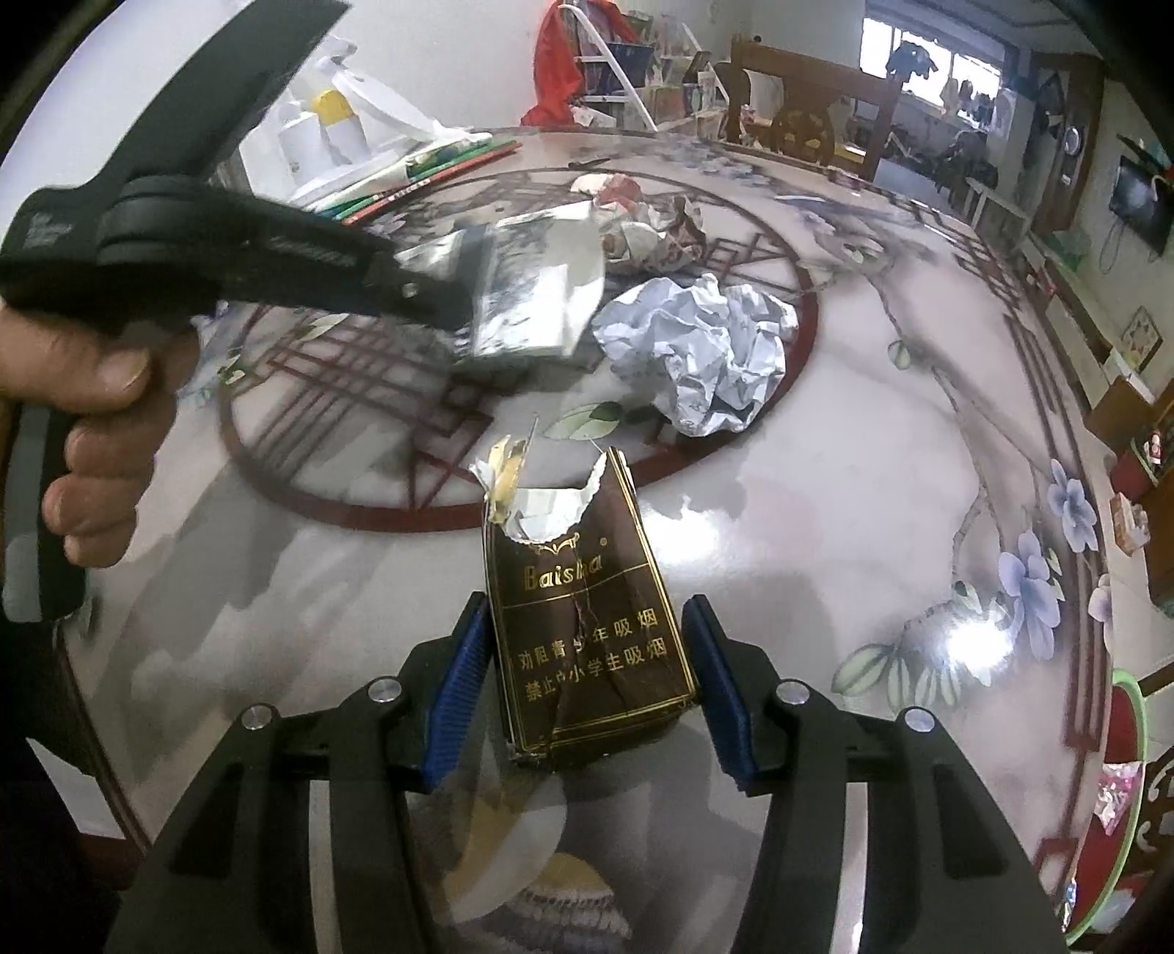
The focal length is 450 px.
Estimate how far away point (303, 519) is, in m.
0.169
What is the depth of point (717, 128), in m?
1.128
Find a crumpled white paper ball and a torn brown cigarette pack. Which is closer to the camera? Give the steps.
Crumpled white paper ball: pixel (698, 353), depth: about 13.5 cm
Torn brown cigarette pack: pixel (588, 624), depth: about 10.5 cm
Depths: 10.5 < 13.5
Closer to the camera: torn brown cigarette pack
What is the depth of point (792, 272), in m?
0.253
